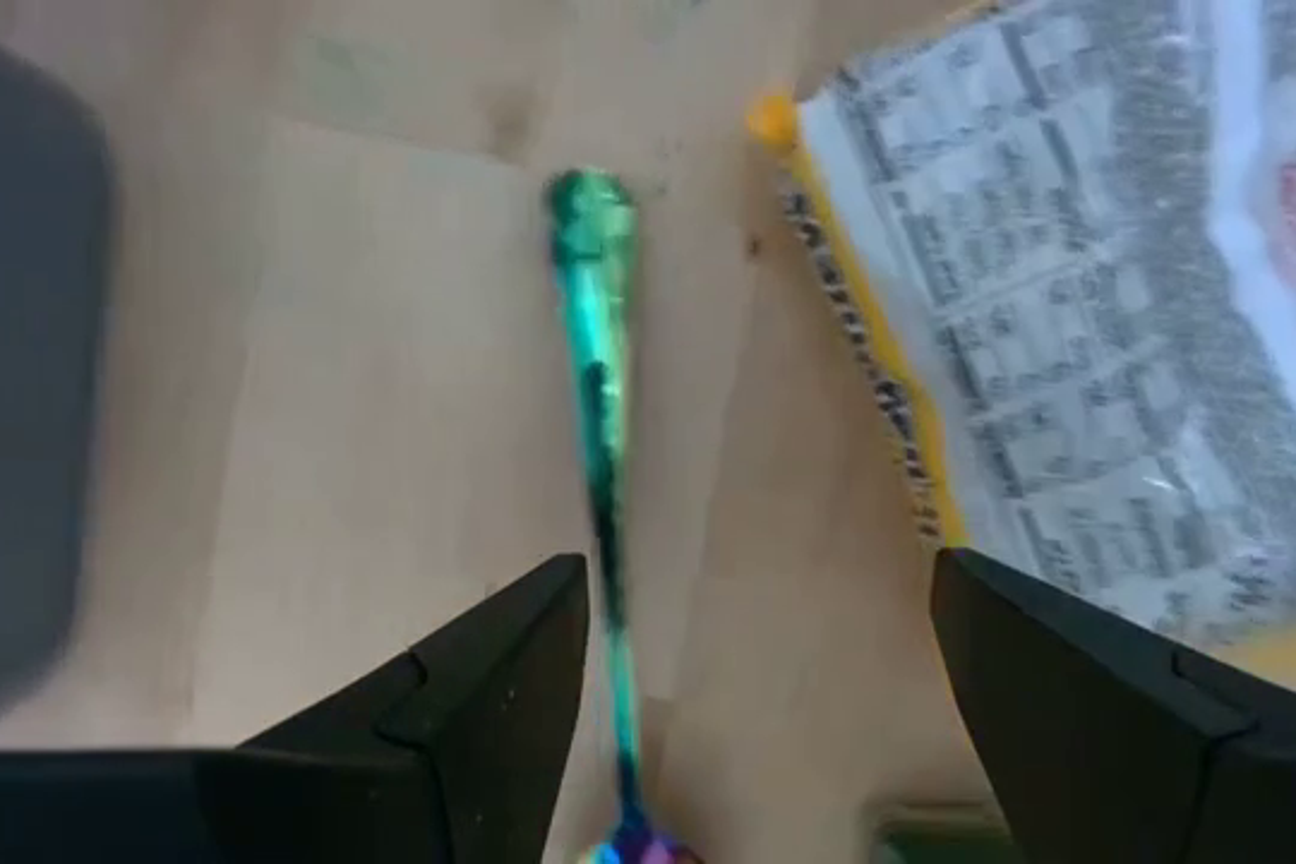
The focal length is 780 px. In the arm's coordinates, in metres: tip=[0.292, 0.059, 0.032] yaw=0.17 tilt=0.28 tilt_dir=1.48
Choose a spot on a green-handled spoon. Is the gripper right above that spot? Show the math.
Green-handled spoon: pixel (594, 397)
Going straight down, the gripper lands at: (719, 521)
Gap right in the picture ≈ -0.023 m
Gap up in the picture ≈ 0.024 m
Picture right, in the arm's axes = (cos(yaw), sin(yaw)) = (cos(0.17), sin(0.17)) = (0.986, 0.169)
Picture up, in the arm's axes = (-sin(yaw), cos(yaw)) = (-0.169, 0.986)
Move = gap right × picture right + gap up × picture up = -0.023 × (0.986, 0.169) + 0.024 × (-0.169, 0.986) = (-0.027, 0.020) m
New position = tip + move = (0.292, 0.059) + (-0.027, 0.020) = (0.265, 0.079) m
Distance to move = √((-0.027)² + 0.020²) = 0.034 m
Lined up (within 0.02 m)? 0.034 ≥ 0.02, so no
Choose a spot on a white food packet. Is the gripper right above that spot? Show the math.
White food packet: pixel (1110, 315)
Going straight down, the gripper lands at: (719, 521)
Gap right in the picture ≈ 0.050 m
Gap up in the picture ≈ 0.036 m
Picture right, in the arm's axes = (cos(yaw), sin(yaw)) = (cos(0.17), sin(0.17)) = (0.986, 0.169)
Picture up, in the arm's axes = (-sin(yaw), cos(yaw)) = (-0.169, 0.986)
Move = gap right × picture right + gap up × picture up = 0.050 × (0.986, 0.169) + 0.036 × (-0.169, 0.986) = (0.043, 0.044) m
New position = tip + move = (0.292, 0.059) + (0.043, 0.044) = (0.335, 0.103) m
Distance to move = √(0.043² + 0.044²) = 0.062 m
Lined up (within 0.02 m)? 0.062 ≥ 0.02, so no
